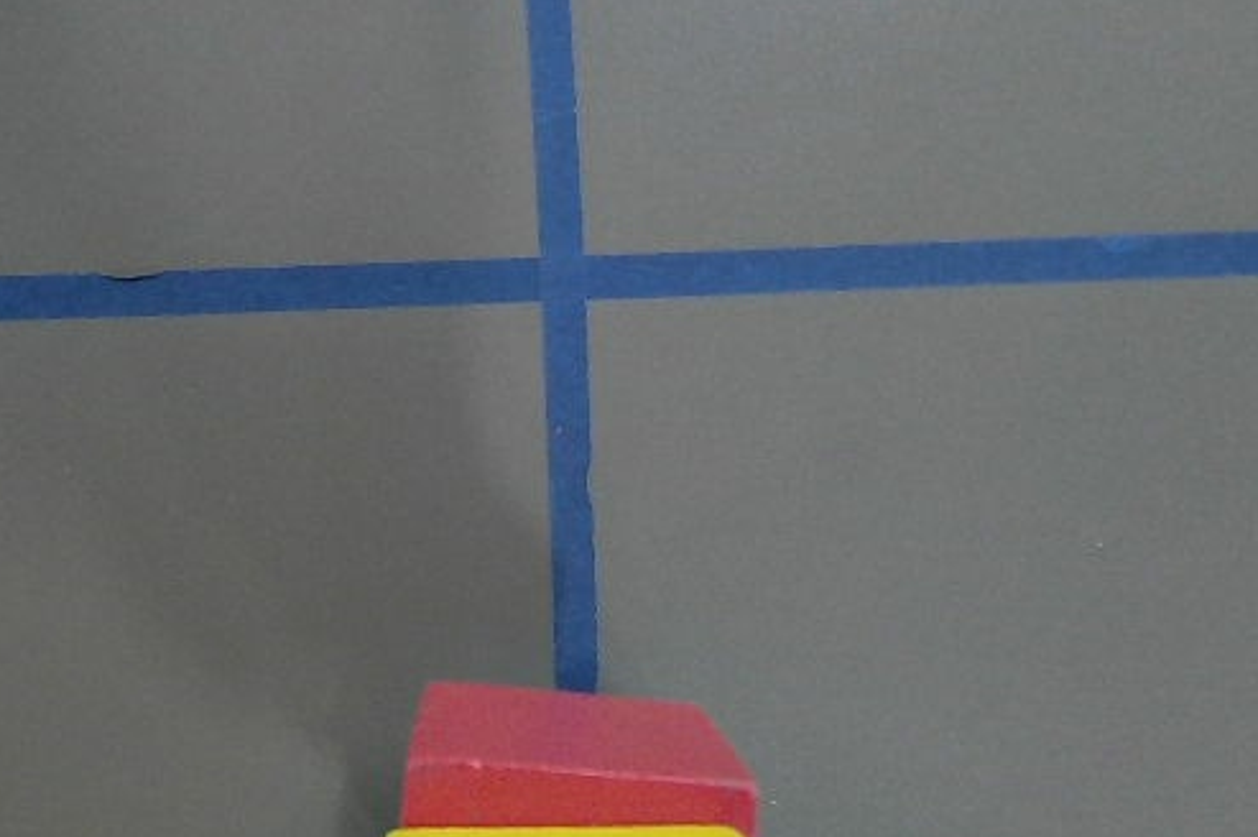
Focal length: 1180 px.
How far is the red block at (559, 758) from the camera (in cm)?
19.3
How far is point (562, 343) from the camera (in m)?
0.265
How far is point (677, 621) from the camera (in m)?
0.266
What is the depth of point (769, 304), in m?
0.265
